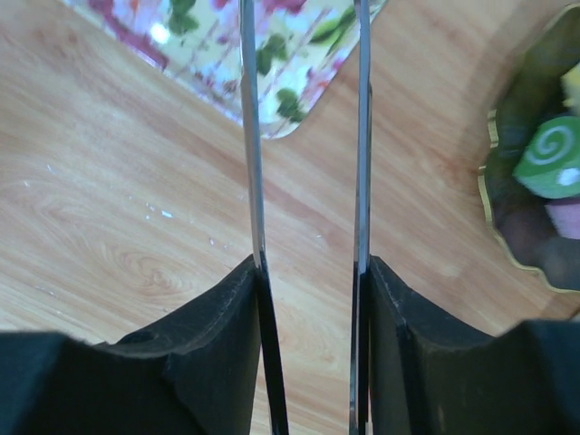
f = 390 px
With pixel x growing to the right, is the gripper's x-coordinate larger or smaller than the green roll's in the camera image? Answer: smaller
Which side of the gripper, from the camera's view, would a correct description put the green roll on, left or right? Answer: right
